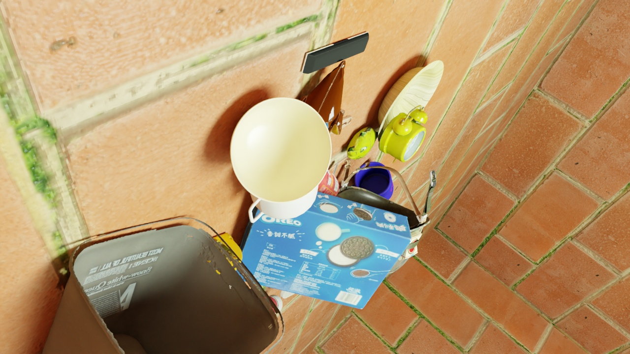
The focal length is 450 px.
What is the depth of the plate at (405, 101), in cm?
85.0
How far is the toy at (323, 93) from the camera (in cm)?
61.0
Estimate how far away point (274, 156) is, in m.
0.497
